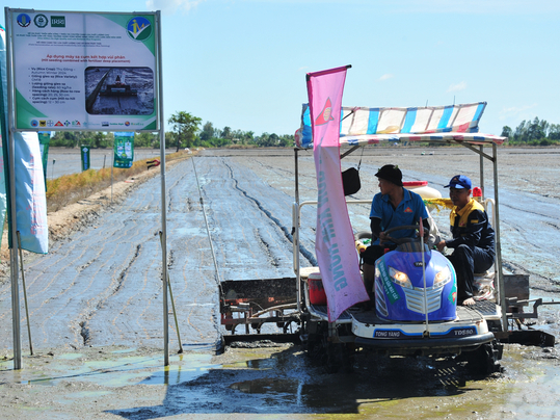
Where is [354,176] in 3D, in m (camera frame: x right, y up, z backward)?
(0.76, 0.34, -7.11)

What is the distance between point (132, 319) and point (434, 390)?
15.5 feet

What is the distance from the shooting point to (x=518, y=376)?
270 inches

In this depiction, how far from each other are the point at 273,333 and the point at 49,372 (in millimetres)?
2945

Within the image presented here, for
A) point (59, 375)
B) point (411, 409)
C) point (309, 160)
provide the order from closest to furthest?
point (411, 409) < point (59, 375) < point (309, 160)

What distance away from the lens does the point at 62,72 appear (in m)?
7.51

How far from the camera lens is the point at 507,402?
6.08 m

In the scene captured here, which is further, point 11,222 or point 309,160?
point 309,160

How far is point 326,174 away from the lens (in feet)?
21.5

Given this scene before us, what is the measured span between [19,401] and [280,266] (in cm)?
764

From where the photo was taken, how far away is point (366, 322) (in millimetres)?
6407

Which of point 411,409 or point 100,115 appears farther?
point 100,115

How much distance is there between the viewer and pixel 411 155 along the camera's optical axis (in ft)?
235

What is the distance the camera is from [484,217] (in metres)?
7.42

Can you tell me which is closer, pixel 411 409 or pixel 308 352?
pixel 411 409

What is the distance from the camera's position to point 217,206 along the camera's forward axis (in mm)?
24845

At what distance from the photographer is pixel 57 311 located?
10262 mm

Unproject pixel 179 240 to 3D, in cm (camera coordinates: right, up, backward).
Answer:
(-244, -74, -1704)

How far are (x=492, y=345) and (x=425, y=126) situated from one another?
2278 mm

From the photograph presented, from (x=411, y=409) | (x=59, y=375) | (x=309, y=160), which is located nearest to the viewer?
(x=411, y=409)

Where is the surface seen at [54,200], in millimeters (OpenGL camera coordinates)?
(-7991, 348, -25029)

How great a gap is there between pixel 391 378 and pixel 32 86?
4818 millimetres

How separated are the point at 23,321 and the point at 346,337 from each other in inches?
204
